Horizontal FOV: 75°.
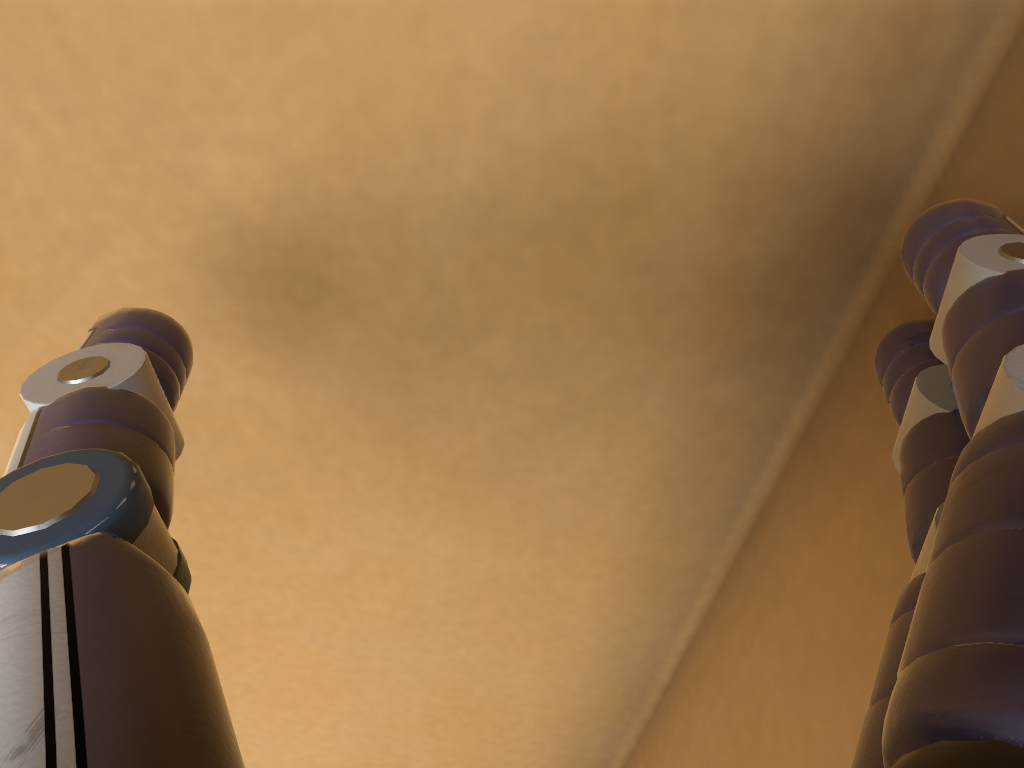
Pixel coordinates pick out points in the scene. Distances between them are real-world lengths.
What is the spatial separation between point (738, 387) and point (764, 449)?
0.079ft

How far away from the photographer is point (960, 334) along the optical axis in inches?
3.44

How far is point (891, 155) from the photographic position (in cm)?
14.5

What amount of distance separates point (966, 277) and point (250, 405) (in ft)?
0.540

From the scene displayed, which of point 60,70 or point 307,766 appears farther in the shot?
point 307,766

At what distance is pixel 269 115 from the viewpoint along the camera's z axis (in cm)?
14.2

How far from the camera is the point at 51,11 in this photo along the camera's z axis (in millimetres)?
132

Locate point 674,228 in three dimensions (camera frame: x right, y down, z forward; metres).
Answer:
(0.038, -0.036, 0.155)

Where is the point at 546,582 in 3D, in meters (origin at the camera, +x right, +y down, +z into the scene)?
(0.012, 0.066, 0.224)

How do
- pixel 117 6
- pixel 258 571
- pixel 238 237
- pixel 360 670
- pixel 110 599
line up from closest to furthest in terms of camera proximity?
1. pixel 110 599
2. pixel 117 6
3. pixel 238 237
4. pixel 258 571
5. pixel 360 670

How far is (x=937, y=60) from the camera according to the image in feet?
0.443

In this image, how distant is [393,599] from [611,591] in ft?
0.244

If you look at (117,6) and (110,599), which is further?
(117,6)

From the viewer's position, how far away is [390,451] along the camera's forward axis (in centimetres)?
19.3

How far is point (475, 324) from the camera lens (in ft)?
0.557

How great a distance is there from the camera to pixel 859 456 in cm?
15.7

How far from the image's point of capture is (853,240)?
156 mm

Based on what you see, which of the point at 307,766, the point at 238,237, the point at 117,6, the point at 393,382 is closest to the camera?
the point at 117,6

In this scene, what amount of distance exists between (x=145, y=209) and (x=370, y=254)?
5.2cm

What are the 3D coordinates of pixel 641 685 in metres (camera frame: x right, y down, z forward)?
(0.050, 0.115, 0.256)

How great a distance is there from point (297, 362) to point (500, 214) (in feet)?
0.221

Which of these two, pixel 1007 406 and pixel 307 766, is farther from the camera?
pixel 307 766

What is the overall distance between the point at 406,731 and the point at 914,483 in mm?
243
